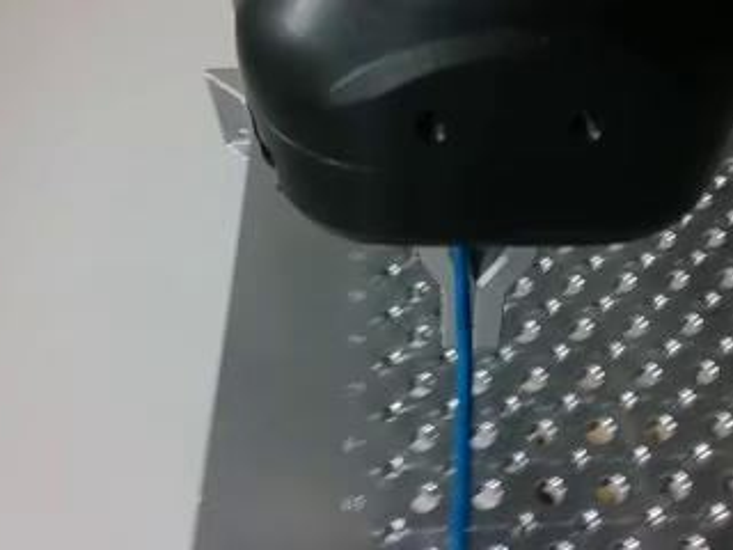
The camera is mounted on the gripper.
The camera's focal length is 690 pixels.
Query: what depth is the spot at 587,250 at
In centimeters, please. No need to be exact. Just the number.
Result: 27
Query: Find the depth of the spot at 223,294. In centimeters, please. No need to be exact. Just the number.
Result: 28
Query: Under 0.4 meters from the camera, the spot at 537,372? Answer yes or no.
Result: Yes.
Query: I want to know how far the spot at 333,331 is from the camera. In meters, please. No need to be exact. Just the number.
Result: 0.26
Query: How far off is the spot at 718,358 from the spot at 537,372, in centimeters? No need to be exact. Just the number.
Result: 7
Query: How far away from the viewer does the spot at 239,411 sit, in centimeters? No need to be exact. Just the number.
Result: 24
